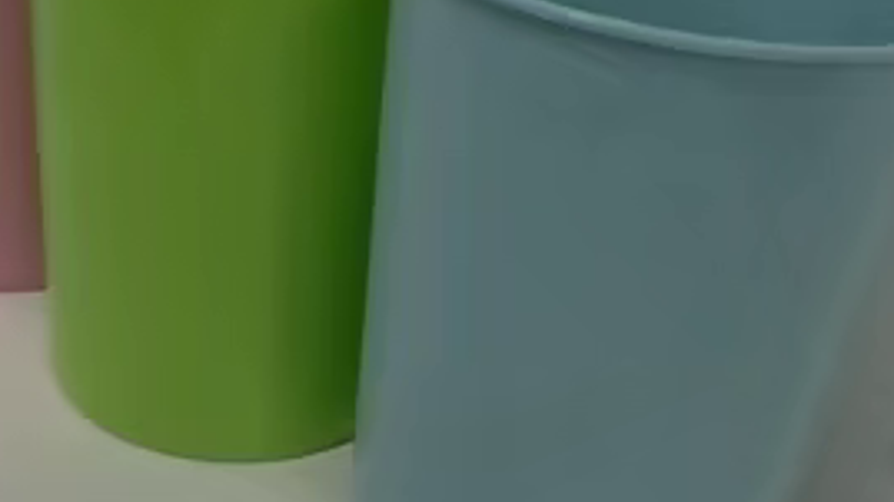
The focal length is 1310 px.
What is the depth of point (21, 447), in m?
0.507
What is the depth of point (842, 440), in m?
0.500
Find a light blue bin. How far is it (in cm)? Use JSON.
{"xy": [626, 221], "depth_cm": 33.2}
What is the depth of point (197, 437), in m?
0.508
